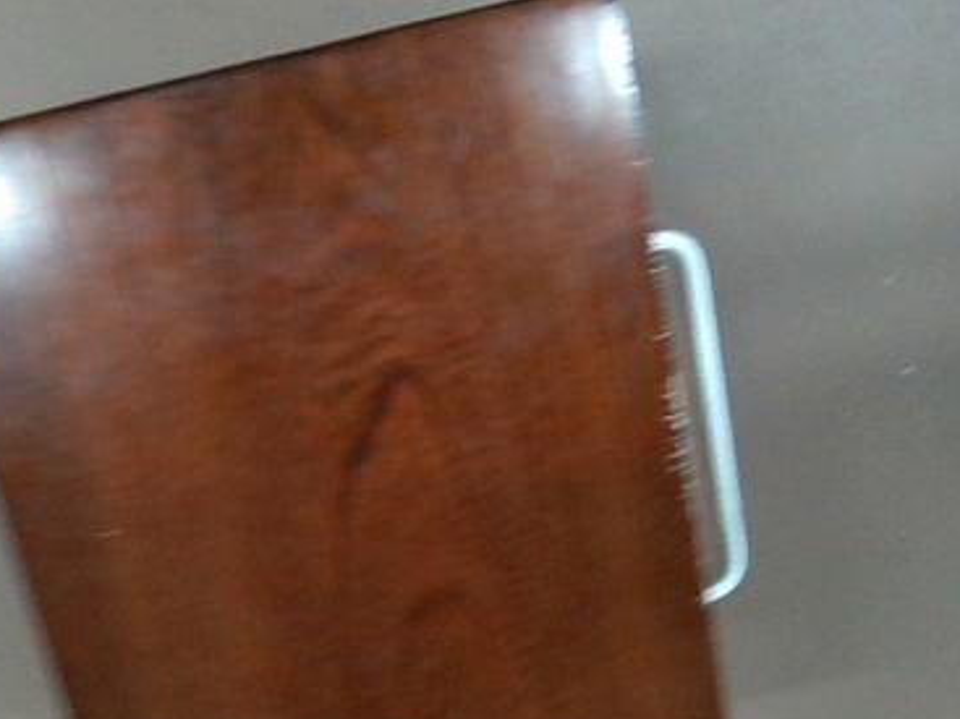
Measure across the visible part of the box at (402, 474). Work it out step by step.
Actual size ≈ 25.1 cm
Edge pixels: (18, 566), (667, 412)
Apparent size = √((667 − 18)² + (566 − 412)²) = 667 px
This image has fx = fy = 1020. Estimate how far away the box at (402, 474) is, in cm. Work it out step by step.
Depth = focal length × actual size / apparent size = 1020 × 25.1 / 667 = 38.4 cm
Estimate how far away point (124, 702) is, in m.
0.399
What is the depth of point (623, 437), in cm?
38.0
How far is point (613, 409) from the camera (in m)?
0.378
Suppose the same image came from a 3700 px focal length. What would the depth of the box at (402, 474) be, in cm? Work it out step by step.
Depth = focal length × actual size / apparent size = 3700 × 25.1 / 667 = 139.2 cm
